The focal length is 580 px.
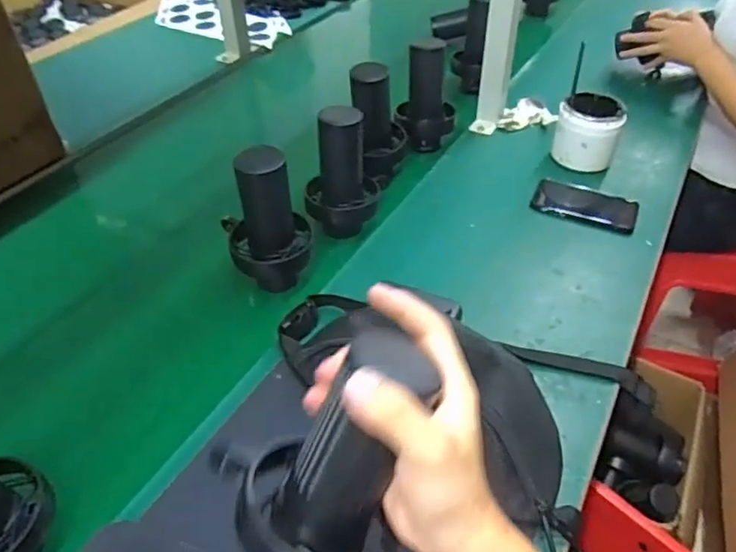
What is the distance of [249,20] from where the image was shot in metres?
1.383

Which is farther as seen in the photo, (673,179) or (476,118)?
(476,118)

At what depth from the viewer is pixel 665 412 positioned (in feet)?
4.364

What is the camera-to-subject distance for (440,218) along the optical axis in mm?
846

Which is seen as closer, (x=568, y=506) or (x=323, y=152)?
(x=568, y=506)

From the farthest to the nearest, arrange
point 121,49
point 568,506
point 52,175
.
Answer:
point 121,49
point 52,175
point 568,506

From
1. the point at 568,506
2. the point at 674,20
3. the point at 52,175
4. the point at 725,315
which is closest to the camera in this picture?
the point at 568,506

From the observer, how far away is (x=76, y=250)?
937mm

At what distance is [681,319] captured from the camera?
1.867m

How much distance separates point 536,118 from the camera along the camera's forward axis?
3.409 ft

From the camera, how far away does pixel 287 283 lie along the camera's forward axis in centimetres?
73.3

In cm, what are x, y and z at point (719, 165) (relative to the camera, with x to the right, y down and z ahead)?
(70.4, -22.1, 113.3)

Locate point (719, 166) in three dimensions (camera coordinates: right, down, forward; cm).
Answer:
(70.4, -21.8, 113.2)

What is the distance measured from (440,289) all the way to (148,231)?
60.9 centimetres

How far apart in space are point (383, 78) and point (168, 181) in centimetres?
58.0

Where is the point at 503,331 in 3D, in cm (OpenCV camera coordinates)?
(15.9, 6.6, 67.8)

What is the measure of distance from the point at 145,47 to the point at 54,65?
0.645 ft

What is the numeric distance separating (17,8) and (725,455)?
2171 millimetres

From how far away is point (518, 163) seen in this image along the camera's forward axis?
36.80 inches

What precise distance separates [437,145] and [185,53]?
2.052 feet

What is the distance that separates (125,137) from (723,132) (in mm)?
1141

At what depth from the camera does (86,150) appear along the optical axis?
1021 mm

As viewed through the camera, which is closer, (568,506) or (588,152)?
(568,506)
